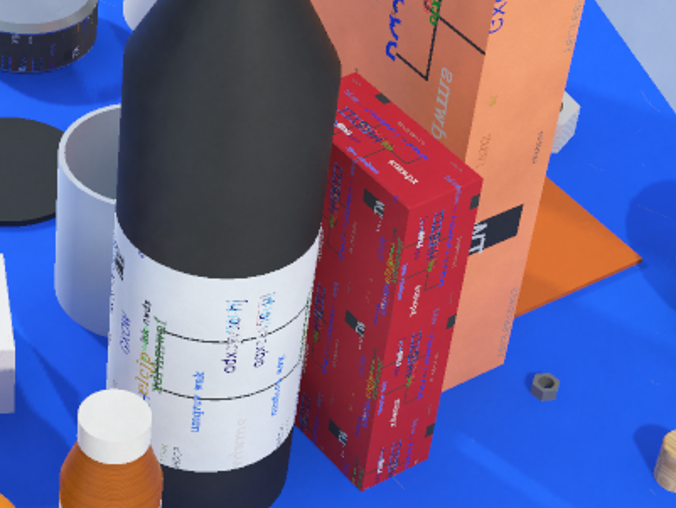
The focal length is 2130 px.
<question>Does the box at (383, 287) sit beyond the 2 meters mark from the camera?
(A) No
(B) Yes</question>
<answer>(A) No</answer>
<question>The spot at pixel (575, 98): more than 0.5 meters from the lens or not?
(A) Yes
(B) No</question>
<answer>(A) Yes</answer>
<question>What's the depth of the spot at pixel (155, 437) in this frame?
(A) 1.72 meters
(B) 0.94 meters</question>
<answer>(B) 0.94 meters</answer>
